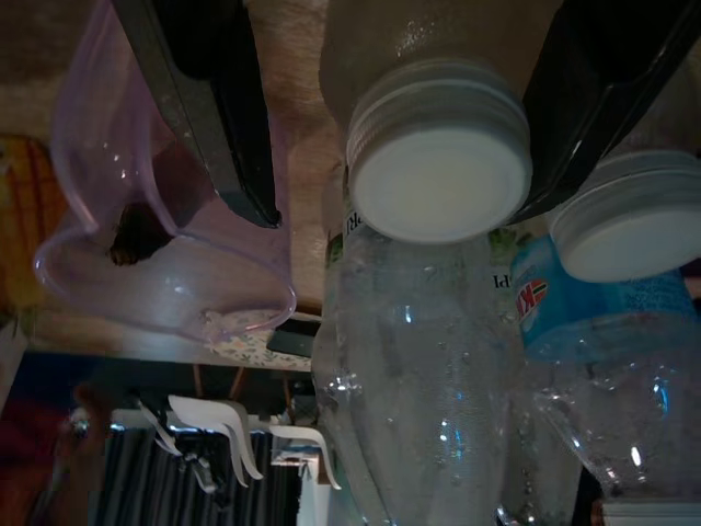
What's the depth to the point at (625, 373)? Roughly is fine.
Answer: Approximately 138mm.
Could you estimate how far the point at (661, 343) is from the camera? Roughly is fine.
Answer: I'd estimate 137mm.
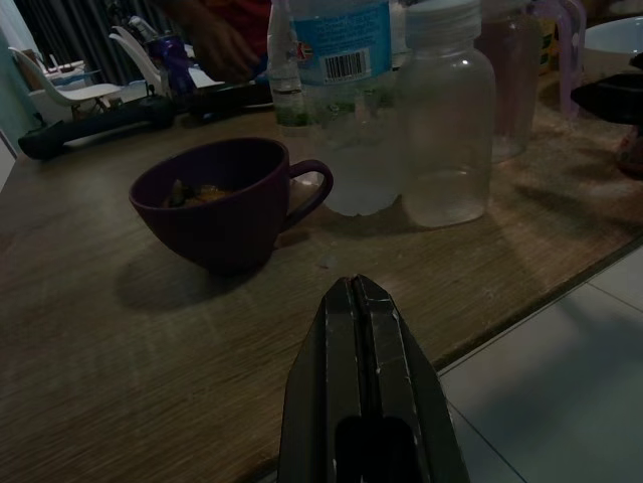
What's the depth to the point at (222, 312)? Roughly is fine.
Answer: Approximately 223mm.
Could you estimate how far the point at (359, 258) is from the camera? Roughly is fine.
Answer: I'd estimate 242mm.
